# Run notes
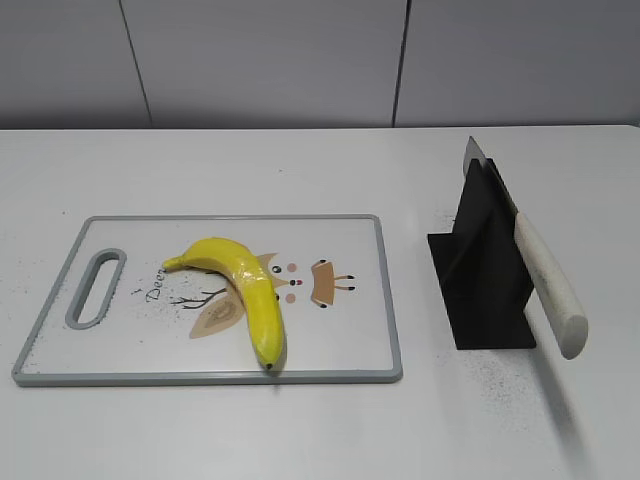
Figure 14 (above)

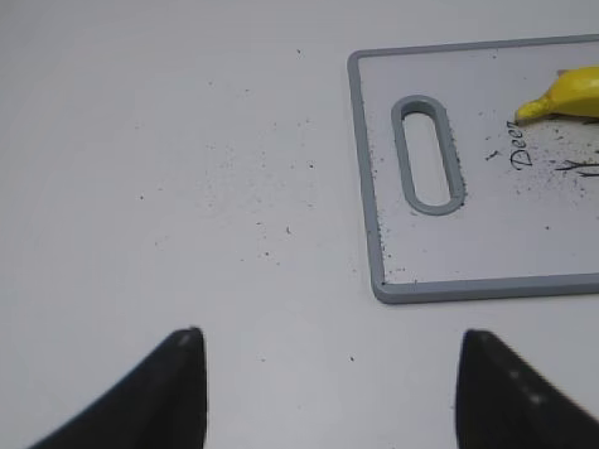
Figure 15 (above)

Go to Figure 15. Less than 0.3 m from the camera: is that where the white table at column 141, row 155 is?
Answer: no
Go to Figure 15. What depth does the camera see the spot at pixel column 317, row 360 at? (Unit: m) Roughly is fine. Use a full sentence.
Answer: The image puts the spot at pixel column 317, row 360 at a depth of 0.35 m.
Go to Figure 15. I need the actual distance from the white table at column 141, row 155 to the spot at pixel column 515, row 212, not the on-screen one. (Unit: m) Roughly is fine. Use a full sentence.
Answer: The 3D distance between the white table at column 141, row 155 and the spot at pixel column 515, row 212 comes to 0.26 m.
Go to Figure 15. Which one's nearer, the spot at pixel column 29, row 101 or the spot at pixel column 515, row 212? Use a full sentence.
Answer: Comparing the spot at pixel column 29, row 101 and the spot at pixel column 515, row 212, the smaller distance from the camera belongs to the spot at pixel column 515, row 212.
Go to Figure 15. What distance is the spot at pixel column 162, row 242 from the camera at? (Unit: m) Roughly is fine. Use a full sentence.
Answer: The distance from the camera to the spot at pixel column 162, row 242 is 0.41 m.
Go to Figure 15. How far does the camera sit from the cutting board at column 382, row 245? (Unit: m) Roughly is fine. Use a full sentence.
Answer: Looking through the camera, the cutting board at column 382, row 245 is about 0.39 m away.
